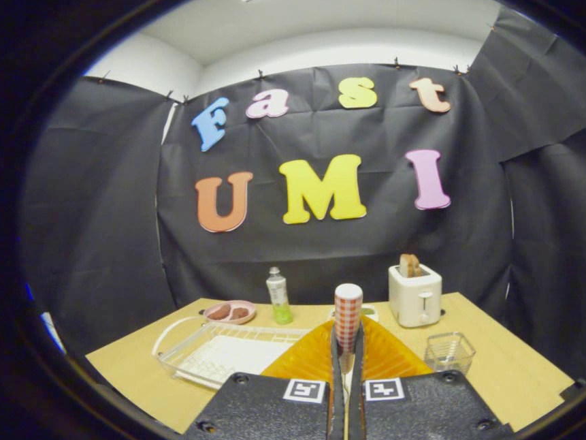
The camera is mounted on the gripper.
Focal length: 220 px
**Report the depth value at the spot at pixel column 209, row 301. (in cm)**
about 93.2 cm

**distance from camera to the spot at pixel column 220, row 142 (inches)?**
about 40.2 in

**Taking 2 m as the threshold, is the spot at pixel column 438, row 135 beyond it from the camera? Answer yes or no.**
no

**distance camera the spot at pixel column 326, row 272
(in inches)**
about 34.5 in

